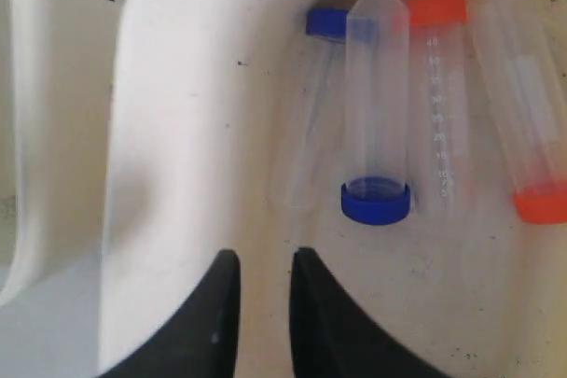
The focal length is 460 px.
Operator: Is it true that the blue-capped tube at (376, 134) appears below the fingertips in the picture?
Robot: no
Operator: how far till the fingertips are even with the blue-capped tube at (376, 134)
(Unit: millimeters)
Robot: 131
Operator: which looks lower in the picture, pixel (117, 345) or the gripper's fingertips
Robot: pixel (117, 345)
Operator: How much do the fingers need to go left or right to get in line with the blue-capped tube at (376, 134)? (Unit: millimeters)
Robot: right: 60
